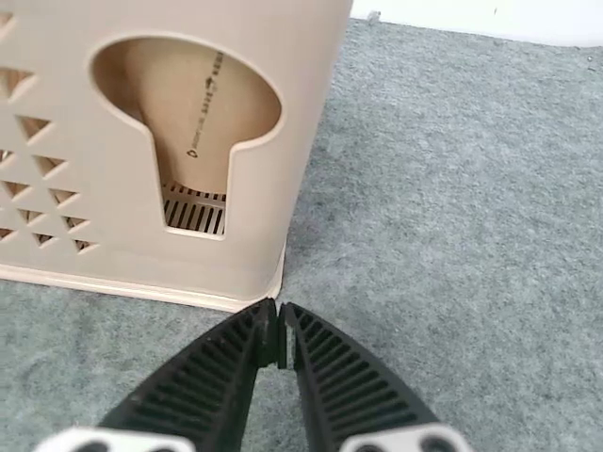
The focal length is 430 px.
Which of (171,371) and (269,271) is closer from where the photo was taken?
(171,371)

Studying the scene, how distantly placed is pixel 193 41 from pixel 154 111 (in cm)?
2.6

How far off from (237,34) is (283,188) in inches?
1.96

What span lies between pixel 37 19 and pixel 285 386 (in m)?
0.142

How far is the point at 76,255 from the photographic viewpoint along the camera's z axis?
159 mm

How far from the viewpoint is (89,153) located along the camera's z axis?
122 mm

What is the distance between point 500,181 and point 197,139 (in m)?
0.199

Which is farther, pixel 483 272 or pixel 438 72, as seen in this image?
pixel 438 72

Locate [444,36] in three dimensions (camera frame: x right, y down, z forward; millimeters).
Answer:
(114, -145, 333)

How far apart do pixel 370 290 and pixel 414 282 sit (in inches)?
0.90

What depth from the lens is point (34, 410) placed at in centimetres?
14.8

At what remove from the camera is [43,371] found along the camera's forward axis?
156 mm

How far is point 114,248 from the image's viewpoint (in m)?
0.154

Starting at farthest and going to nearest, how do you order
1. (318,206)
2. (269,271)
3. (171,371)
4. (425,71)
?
(425,71), (318,206), (269,271), (171,371)

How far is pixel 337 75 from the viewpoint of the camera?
28.7cm

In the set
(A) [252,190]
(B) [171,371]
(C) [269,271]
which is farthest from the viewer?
(C) [269,271]

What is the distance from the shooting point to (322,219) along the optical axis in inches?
8.58

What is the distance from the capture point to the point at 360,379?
0.314ft

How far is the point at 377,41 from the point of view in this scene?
0.315 metres

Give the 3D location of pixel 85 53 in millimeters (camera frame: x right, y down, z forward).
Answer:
(-48, -39, 98)

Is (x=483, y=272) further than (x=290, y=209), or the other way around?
(x=483, y=272)

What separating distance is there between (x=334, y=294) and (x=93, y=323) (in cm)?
10.0

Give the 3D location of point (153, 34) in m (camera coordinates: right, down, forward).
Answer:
(-0.032, -0.041, 0.094)
